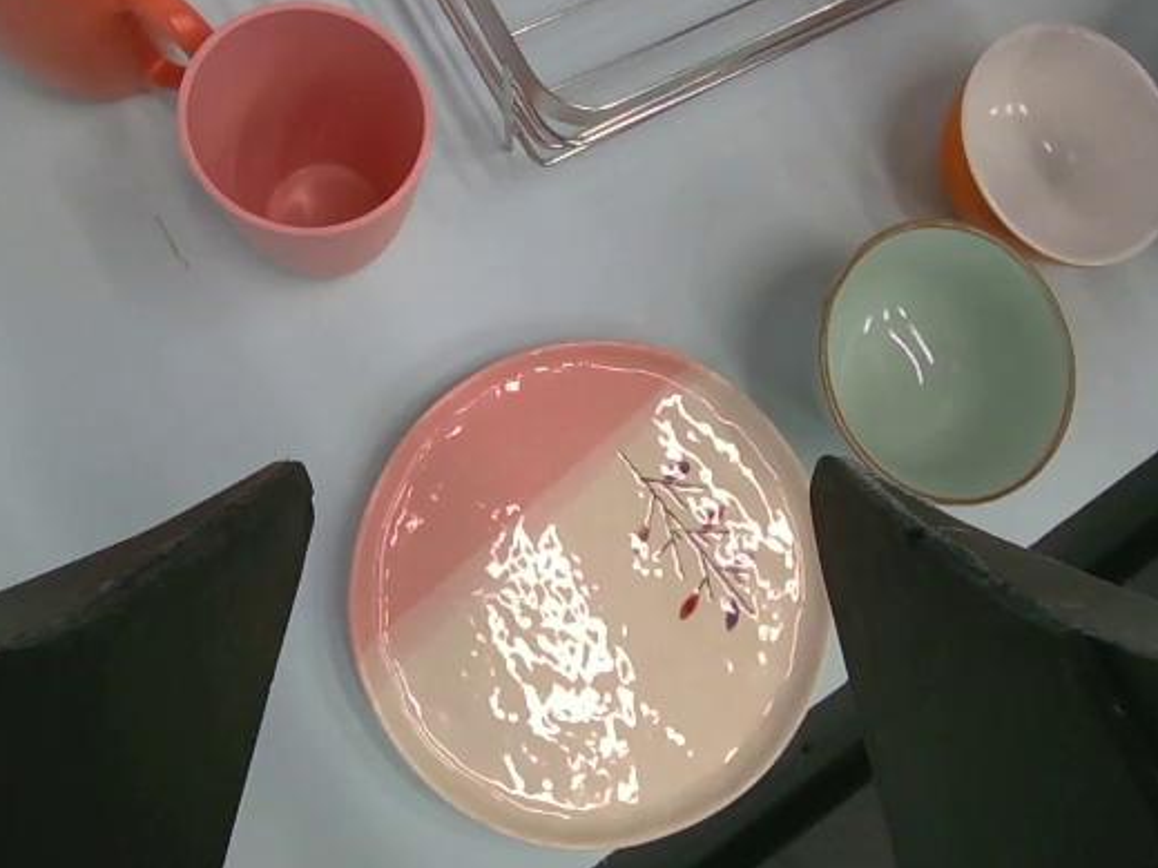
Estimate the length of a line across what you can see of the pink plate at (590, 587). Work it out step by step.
Physical size: about 20.8 cm
Opposite edges: (544, 349), (627, 847)
Size in the image = sqrt((627 - 544)^2 + (847 - 349)^2) = 505 px
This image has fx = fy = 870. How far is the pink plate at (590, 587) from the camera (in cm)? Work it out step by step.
Distance from the camera = focal length * physical size / size in the image = 870 * 20.8 / 505 = 35.8 cm
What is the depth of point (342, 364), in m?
0.365
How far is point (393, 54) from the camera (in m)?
0.285
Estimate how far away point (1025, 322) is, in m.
0.376
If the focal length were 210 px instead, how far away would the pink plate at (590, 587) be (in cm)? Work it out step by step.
Distance from the camera = focal length * physical size / size in the image = 210 * 20.8 / 505 = 8.6 cm
